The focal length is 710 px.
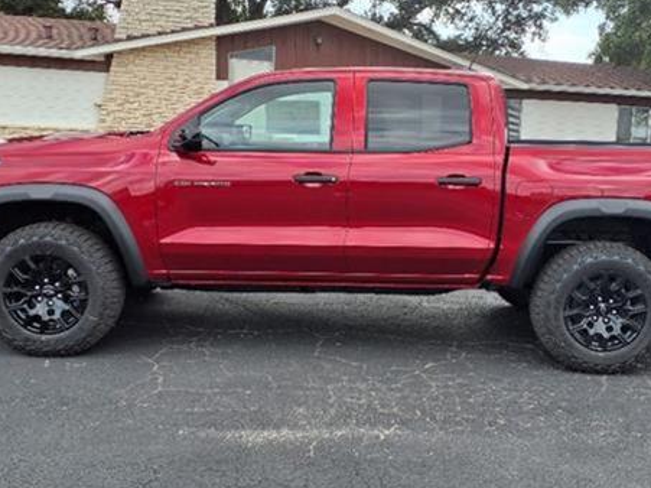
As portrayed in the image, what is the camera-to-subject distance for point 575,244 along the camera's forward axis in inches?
174

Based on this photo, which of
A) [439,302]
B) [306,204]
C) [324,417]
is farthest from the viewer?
[439,302]

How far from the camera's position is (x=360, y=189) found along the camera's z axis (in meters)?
4.35

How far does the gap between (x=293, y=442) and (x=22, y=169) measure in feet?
8.08

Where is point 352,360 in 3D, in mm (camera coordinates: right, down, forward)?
(176, 739, 4563)

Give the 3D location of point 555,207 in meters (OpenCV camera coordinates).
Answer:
(1.38, -0.22, 4.23)

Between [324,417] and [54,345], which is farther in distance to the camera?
[54,345]

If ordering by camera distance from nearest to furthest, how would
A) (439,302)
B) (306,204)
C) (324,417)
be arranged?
1. (324,417)
2. (306,204)
3. (439,302)

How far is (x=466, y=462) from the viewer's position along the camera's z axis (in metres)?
3.17

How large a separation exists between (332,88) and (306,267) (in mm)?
1149

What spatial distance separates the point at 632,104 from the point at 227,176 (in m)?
20.0

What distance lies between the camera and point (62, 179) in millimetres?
4436

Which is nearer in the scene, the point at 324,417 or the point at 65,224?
the point at 324,417

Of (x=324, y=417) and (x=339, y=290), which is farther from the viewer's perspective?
(x=339, y=290)

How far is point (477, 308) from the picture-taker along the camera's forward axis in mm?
6018

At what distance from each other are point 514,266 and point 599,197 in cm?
65

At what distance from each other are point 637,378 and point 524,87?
16068 millimetres

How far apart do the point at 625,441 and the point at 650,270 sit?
123 centimetres

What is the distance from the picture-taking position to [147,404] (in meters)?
3.82

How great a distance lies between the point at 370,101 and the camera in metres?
4.50

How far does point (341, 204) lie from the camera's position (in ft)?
14.4

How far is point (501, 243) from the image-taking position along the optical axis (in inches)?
170

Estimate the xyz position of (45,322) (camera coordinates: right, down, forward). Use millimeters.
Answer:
(-1754, 492, 4574)
